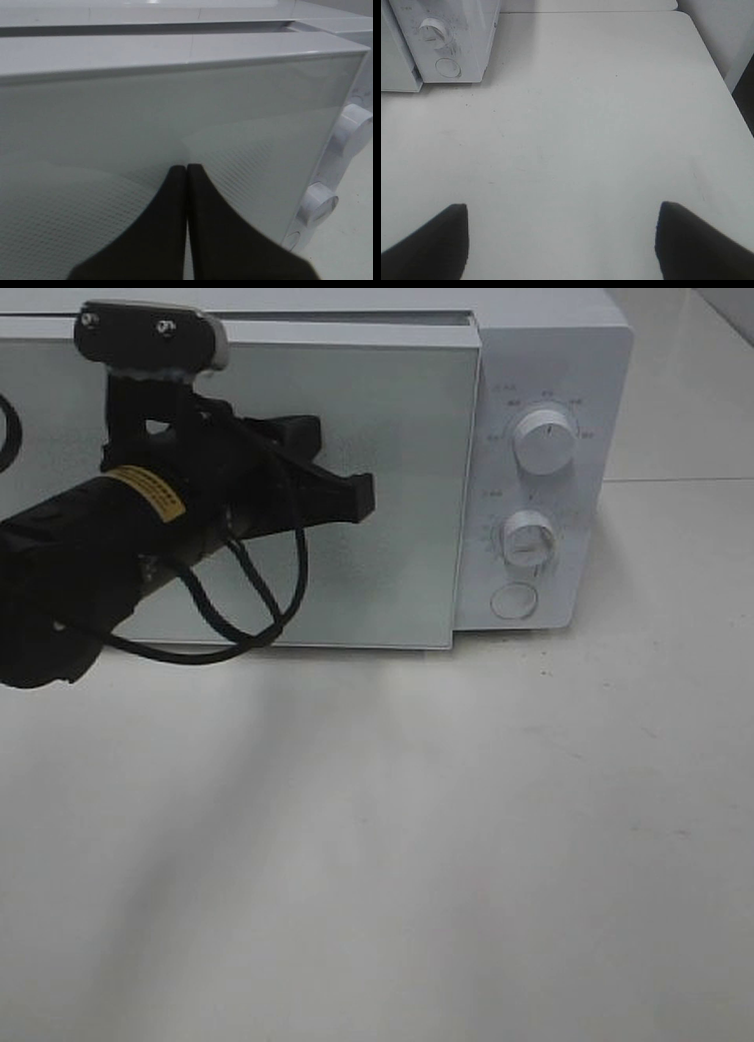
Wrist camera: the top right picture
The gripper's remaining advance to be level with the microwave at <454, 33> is 15 inches.
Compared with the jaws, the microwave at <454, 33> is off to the left.
